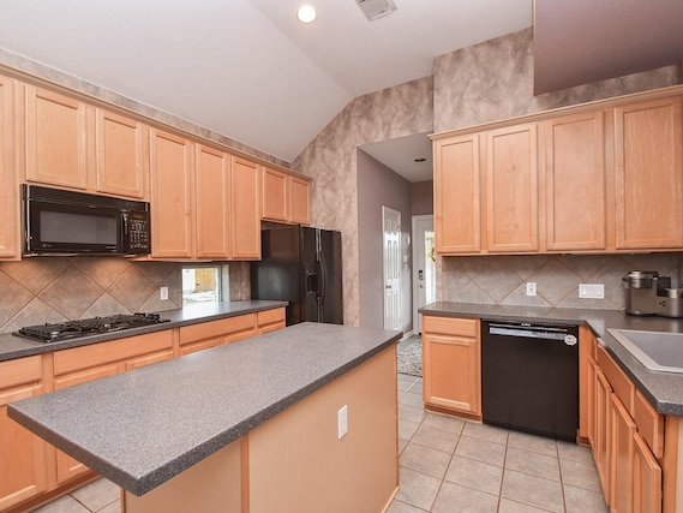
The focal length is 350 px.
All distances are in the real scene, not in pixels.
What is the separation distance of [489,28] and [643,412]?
308cm

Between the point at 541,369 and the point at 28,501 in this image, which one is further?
the point at 541,369

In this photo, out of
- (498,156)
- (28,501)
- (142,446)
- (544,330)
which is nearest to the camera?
(142,446)

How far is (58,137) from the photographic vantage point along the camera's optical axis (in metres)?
2.15

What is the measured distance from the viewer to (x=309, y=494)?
3.98 feet

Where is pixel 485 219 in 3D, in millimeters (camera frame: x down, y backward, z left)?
(-311, -2924, -1200)

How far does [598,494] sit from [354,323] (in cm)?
264

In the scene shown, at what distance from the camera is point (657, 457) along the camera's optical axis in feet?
3.68

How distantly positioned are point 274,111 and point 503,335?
317 cm

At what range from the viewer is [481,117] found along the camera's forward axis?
10.4 ft

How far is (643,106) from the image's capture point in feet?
7.94

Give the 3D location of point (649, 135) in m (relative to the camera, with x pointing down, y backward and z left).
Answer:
(-0.83, -2.41, -2.10)

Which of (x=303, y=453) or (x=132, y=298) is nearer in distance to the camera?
(x=303, y=453)

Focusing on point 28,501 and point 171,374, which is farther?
point 28,501

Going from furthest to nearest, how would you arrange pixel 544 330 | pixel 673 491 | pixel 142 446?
pixel 544 330 → pixel 673 491 → pixel 142 446

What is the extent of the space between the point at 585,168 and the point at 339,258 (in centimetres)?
252

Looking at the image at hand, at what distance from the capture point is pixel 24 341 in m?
1.93

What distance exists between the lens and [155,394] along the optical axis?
1.08 m

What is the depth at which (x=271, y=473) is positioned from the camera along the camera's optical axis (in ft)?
3.41

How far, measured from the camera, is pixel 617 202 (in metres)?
2.51

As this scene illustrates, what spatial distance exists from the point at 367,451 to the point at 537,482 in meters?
1.18

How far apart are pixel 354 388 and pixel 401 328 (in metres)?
4.19

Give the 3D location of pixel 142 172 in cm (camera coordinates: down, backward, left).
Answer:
(-64, -264, 153)
